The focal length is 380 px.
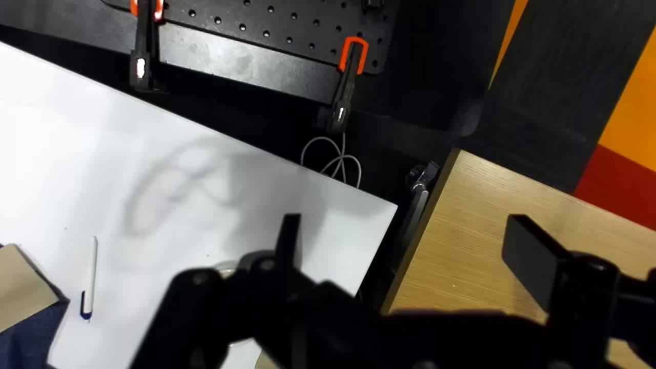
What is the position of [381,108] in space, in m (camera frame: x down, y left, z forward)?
(-0.116, -0.075, 0.559)

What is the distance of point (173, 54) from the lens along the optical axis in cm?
45.0

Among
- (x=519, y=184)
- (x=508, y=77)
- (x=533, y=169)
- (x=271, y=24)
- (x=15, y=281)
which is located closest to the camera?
(x=271, y=24)

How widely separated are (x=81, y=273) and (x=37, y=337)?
0.107m

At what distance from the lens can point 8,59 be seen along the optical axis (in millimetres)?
477

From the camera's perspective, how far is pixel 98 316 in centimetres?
58.2

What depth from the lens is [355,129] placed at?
182.0 centimetres

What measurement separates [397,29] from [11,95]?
1.719 ft

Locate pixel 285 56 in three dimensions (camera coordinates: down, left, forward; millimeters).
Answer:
(-167, 58, 483)

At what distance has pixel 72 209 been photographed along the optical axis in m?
0.538

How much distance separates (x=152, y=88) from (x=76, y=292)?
1.162 feet

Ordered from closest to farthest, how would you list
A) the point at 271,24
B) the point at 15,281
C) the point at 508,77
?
1. the point at 271,24
2. the point at 15,281
3. the point at 508,77

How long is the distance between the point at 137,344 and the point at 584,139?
2421 mm

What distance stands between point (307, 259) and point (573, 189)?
2.178 m

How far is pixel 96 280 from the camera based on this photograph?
57.1 cm

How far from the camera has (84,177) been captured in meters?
0.533

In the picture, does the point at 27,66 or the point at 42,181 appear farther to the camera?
the point at 42,181

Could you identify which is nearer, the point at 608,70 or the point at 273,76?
the point at 273,76

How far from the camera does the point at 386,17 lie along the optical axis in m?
0.502

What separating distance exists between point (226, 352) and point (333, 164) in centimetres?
168.7

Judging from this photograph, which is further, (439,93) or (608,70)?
(608,70)

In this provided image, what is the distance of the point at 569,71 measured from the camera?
205.1 cm

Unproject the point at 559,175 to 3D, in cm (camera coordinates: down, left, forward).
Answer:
(-6.6, -132.9, 218.8)
